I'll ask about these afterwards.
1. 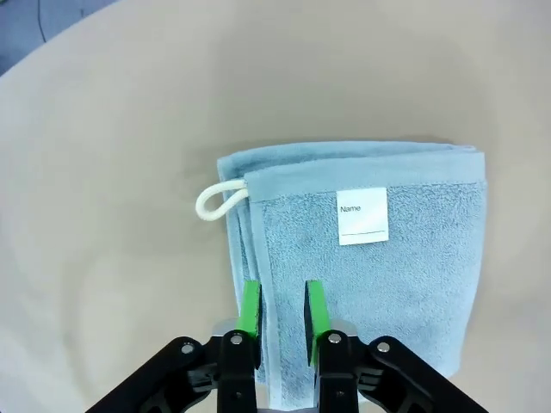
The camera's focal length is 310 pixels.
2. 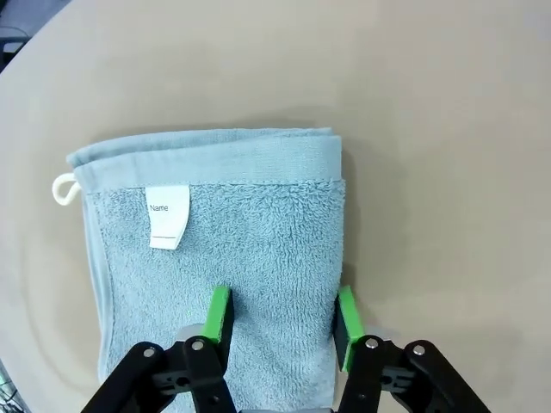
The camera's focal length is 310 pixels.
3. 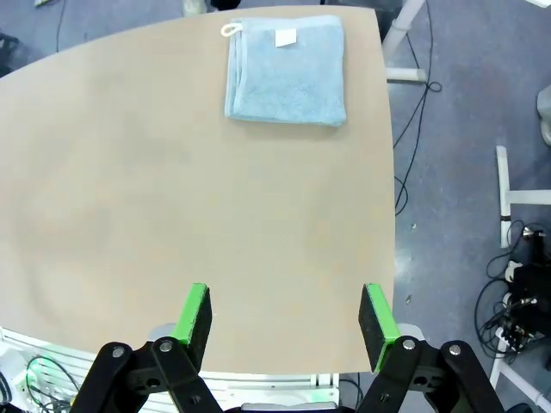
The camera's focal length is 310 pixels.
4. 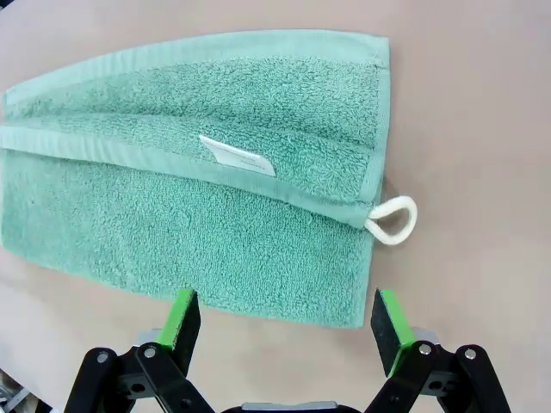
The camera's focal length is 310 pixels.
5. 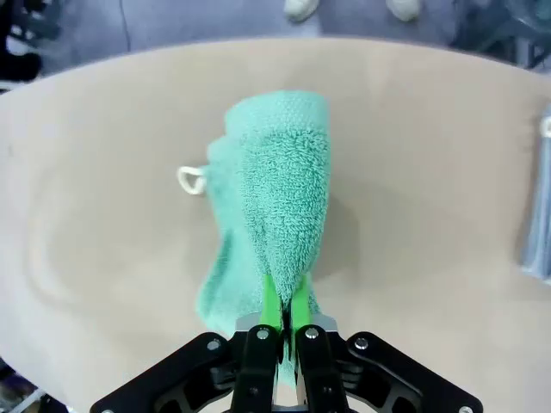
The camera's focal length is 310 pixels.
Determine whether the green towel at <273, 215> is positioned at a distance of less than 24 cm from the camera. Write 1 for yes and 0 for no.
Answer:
1
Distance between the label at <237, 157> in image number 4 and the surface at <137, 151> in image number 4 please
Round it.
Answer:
About 7 cm
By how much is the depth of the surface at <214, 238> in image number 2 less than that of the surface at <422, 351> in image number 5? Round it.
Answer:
14 cm
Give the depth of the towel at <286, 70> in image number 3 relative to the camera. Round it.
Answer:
About 42 cm
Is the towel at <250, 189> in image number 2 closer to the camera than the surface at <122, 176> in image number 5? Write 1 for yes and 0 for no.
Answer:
1
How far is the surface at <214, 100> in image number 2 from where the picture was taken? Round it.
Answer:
About 15 cm
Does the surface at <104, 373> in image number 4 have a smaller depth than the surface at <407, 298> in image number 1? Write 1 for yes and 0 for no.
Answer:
1
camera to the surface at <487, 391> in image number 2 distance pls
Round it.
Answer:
About 14 cm
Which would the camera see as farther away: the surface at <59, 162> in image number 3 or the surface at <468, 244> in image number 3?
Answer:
The surface at <468, 244> in image number 3
